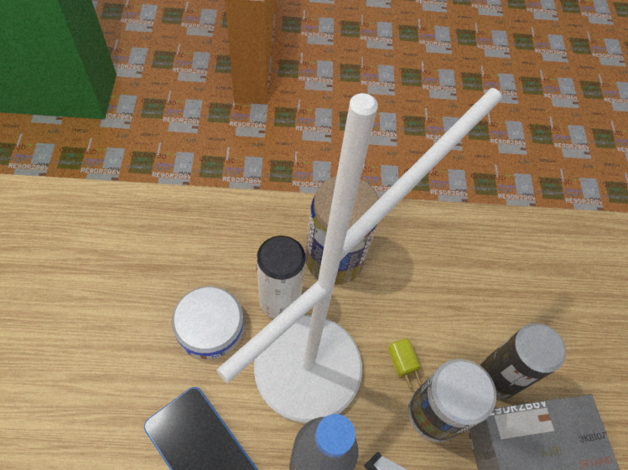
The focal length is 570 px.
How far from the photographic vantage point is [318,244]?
2.190 ft

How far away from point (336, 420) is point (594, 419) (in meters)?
0.342

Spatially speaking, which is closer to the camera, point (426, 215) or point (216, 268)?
point (216, 268)

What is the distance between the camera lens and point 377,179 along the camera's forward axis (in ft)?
5.687

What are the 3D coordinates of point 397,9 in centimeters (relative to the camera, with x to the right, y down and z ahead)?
(30.3, -82.2, 209.1)

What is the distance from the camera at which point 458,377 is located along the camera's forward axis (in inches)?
22.72

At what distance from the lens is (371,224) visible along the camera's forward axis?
1.390ft

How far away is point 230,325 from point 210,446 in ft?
0.450

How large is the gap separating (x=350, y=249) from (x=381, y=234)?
0.375m

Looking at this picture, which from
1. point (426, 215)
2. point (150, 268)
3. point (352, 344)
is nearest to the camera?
point (352, 344)

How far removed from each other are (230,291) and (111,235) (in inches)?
7.15

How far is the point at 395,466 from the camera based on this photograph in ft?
1.593

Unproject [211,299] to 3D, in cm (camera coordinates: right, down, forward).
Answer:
(-12.4, 7.8, 69.1)

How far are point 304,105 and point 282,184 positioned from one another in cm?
31.2

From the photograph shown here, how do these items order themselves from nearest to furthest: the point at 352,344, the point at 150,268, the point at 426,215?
the point at 352,344
the point at 150,268
the point at 426,215

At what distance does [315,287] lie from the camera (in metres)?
0.456

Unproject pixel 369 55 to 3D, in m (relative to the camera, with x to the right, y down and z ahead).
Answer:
(0.191, -0.618, 1.974)

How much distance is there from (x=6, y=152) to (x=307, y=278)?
1338 millimetres

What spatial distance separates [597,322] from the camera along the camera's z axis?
748 millimetres

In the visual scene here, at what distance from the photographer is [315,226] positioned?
644 millimetres

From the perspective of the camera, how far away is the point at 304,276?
75.2 centimetres

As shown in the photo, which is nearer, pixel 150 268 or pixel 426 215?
pixel 150 268
